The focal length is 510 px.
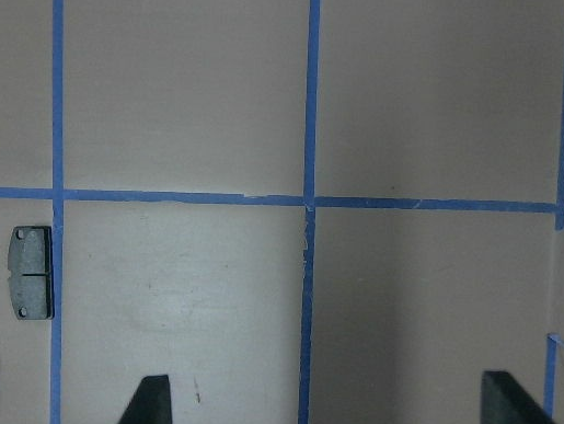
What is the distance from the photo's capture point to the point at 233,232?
1.600 feet

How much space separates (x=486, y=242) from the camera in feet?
1.610

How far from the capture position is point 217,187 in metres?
0.485

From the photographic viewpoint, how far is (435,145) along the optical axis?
48.3 cm

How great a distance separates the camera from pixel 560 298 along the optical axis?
495 millimetres

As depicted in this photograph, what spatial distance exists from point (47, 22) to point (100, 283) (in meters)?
0.250

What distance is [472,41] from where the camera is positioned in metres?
0.476

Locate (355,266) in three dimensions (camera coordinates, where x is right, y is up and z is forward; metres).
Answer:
(0.071, -0.053, 0.491)

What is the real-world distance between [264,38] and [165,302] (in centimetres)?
26.9

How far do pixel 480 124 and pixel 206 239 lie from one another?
284 mm

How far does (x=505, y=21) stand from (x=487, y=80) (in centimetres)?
5.8

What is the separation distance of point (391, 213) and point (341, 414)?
0.203m

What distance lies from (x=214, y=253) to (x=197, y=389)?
134 millimetres

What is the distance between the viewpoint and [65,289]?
0.490 meters

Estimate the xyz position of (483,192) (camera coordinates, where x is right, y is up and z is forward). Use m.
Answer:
(0.193, 0.019, 0.487)

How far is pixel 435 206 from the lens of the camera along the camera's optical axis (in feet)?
1.599

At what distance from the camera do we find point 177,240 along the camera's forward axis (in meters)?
0.488

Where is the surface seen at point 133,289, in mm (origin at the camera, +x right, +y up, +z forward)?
(-143, -75, 491)
